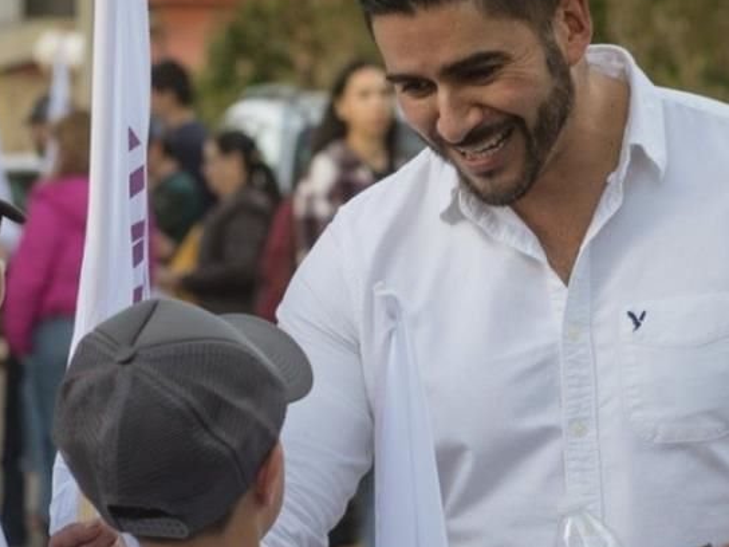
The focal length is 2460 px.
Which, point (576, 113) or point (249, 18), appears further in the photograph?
point (249, 18)

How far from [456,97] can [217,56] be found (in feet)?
111

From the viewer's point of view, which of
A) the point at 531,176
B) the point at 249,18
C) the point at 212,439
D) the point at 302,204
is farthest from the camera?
the point at 249,18

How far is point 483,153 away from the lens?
148 inches

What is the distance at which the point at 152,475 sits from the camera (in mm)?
2846

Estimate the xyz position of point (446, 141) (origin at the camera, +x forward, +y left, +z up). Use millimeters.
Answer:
(3743, -125, 201)

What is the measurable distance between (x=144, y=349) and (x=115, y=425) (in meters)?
0.10

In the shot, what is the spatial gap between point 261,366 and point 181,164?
1055cm

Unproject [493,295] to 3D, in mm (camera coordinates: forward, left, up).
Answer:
(3874, -203, -35)

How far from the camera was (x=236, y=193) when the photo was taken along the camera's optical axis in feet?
38.9

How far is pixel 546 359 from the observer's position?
381 cm

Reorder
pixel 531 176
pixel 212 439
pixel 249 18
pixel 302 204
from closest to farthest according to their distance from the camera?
1. pixel 212 439
2. pixel 531 176
3. pixel 302 204
4. pixel 249 18

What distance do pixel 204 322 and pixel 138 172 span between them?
1.11 m

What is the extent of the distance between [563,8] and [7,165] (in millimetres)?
17338

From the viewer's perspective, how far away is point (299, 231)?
426 inches

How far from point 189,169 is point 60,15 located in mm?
27117

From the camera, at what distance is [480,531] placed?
12.6 feet

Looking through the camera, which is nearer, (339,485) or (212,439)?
(212,439)

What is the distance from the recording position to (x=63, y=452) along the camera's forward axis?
2.97 metres

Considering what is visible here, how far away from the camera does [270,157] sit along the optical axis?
2231cm

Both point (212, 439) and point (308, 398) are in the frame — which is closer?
point (212, 439)

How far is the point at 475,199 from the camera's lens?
390 cm

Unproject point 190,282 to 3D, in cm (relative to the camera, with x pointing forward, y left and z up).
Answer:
(1152, 81, -4)
